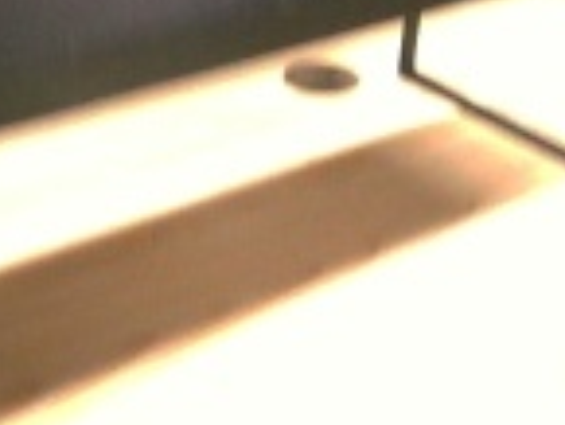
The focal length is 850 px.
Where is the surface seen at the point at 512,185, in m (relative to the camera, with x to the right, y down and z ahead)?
(0.085, -0.011, 0.331)

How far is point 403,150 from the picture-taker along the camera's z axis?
13.64 inches

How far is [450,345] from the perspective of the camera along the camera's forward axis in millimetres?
257

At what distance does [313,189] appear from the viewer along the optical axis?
12.47 inches

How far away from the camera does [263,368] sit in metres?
0.239

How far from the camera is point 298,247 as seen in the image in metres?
0.286

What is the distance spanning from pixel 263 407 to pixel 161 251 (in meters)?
0.071

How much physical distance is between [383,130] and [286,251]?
0.097 metres

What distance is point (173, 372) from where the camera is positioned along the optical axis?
233mm

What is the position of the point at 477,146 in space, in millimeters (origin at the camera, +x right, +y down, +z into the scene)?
(77, -27, 353)

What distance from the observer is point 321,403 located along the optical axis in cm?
23.2

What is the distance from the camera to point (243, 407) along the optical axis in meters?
0.227

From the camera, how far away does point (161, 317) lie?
250 mm

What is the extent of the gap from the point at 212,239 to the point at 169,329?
0.047 meters

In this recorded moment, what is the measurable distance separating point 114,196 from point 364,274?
92 millimetres

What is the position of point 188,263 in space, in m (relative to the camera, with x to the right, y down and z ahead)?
(-0.031, 0.016, 0.273)
